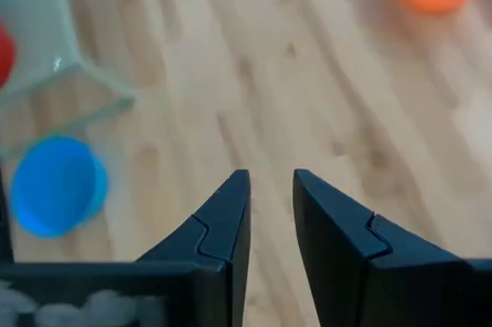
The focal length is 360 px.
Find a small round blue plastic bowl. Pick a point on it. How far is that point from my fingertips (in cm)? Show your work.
Where the fingertips would meet: at (279, 189), depth ~ 10.9 cm
Small round blue plastic bowl: at (60, 181), depth ~ 47.8 cm
Ahead = object depth - fingertip depth = 47.8 - 10.9 = 36.9 cm
Right of the fingertips ~ -25.7 cm
Down from the fingertips ~ 5.2 cm
Straight-line distance = sqrt(ahead**2 + right**2 + down**2) = sqrt(36.9**2 + (-25.7)**2 + 5.2**2) = 45.3 cm
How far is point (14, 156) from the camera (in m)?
0.514
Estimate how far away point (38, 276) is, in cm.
3.4
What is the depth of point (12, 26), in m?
0.401
